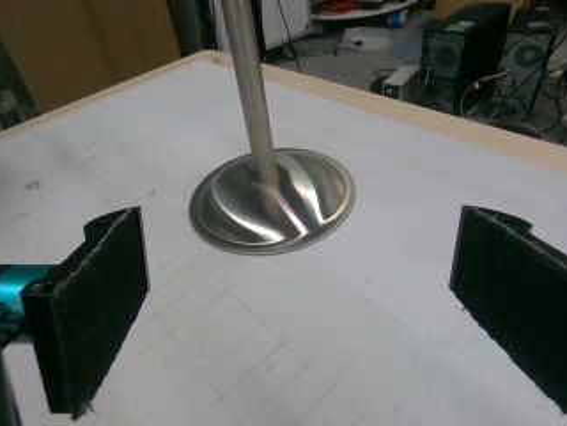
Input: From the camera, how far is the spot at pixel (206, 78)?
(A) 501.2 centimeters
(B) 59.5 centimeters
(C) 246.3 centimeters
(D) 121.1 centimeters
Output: (B) 59.5 centimeters
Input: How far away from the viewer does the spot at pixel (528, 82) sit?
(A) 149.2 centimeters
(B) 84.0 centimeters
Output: (A) 149.2 centimeters
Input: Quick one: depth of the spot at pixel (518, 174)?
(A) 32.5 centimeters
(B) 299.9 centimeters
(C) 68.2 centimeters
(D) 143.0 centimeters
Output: (A) 32.5 centimeters
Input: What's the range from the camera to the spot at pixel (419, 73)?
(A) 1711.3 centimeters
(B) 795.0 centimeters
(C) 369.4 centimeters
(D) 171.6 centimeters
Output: (D) 171.6 centimeters
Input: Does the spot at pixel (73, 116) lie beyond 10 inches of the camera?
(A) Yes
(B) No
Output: (A) Yes
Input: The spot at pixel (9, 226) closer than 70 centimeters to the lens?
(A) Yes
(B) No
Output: (A) Yes
